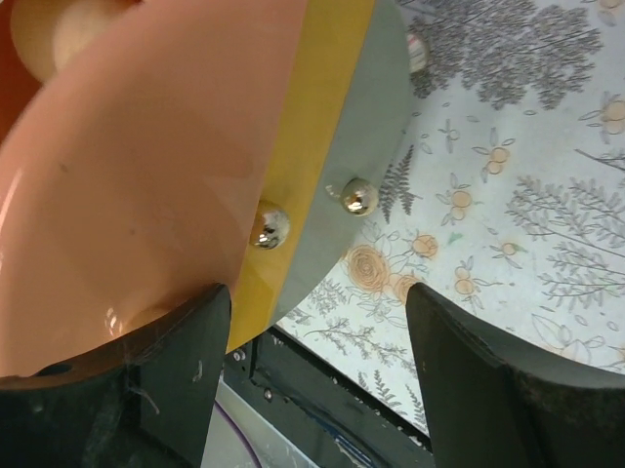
whats closer to the camera the point at (377, 381) or the point at (595, 389) The point at (595, 389).
Please tell me the depth of the point at (611, 24) as seen from the camera. I need it in inches. 8 in.
The point at (458, 126) — depth? I need it in inches. 10 in.
Quick one: depth of the point at (37, 262)? I need it in inches. 4 in.
What distance is the point at (204, 232) from the camera at? I need it in inches. 5 in.
Report the depth value at the point at (555, 277). I need it in inches. 10 in.
what is distance between the point at (204, 232) and the point at (611, 24)
I need it in inches. 9 in.
